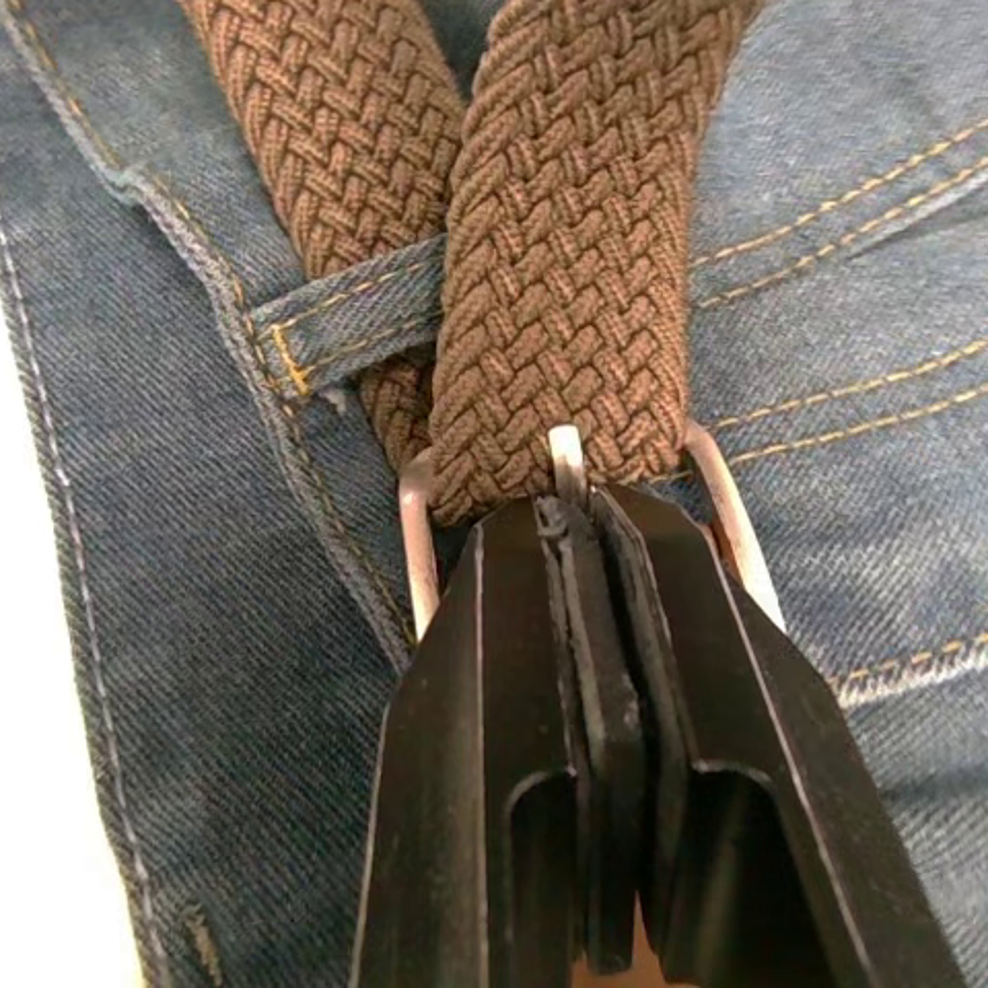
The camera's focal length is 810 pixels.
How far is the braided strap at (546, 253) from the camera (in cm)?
10.1
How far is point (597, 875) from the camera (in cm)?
6.2
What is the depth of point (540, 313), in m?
0.10
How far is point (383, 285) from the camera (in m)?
0.10
